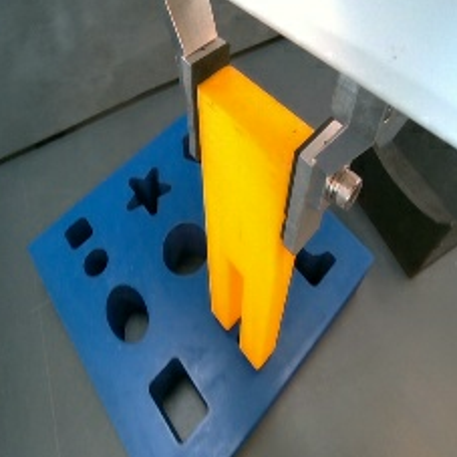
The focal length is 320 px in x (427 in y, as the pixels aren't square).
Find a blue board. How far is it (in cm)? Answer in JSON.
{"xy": [131, 252], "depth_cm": 28.9}
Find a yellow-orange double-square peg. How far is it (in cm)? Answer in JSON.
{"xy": [248, 141], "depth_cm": 12.3}
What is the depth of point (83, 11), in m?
0.397
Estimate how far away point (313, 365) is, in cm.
29.3
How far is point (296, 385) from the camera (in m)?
0.286
